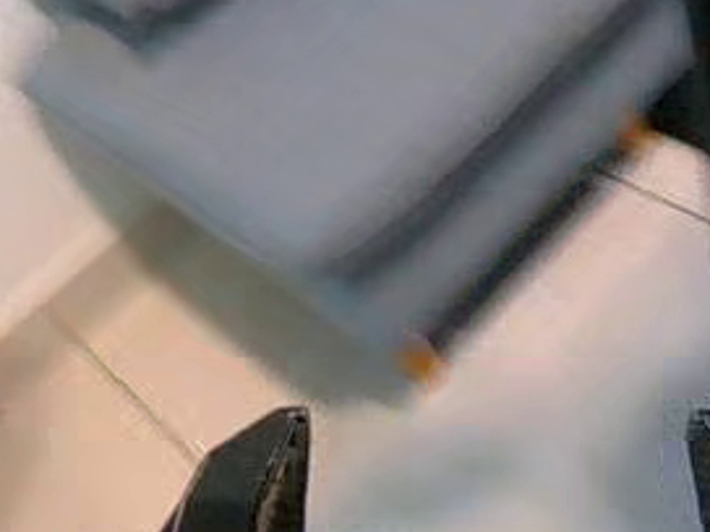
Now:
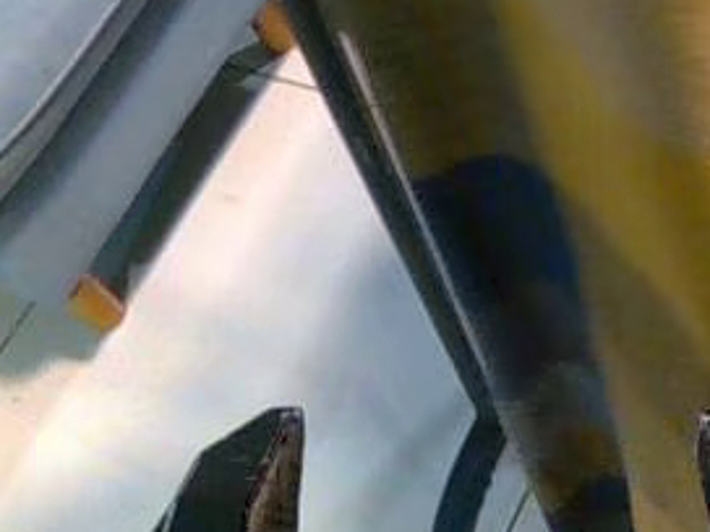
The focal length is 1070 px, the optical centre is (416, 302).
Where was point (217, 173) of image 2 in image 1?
[554, 267]
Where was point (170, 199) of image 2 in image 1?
[505, 282]
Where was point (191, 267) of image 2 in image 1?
[512, 348]
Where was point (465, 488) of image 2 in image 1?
out of view
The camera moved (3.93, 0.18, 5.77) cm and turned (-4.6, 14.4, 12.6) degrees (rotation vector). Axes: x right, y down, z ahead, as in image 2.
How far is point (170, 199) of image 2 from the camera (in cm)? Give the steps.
Same point in image 1: (505, 282)
Lens distortion: small
With the camera's turn undone = (505, 282) rotated by (4.6, -14.4, -12.6) degrees = (220, 206)
Disparity in x = 220 - 170 = 50 px
Pixels from centre = 220 - 416 = -196 px
Depth = (focal length × move right - pixels from centre × move ahead) / disparity = (1070 × 3.93 - (-196) × 5.77) / 50 = (4205.1 - (-1130.92)) / 50 = 5336.02 / 50 = 106.7 cm
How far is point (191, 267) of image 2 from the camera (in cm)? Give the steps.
Same point in image 1: (512, 348)
Lens distortion: small
With the camera's turn undone = (512, 348) rotated by (4.6, -14.4, -12.6) degrees = (242, 270)
Disparity in x = 242 - 191 = 51 px
Pixels from centre = 242 - 416 = -174 px
Depth = (focal length × move right - pixels from centre × move ahead) / disparity = (1070 × 3.93 - (-174) × 5.77) / 51 = (4205.1 - (-1003.98)) / 51 = 5209.08 / 51 = 102.1 cm
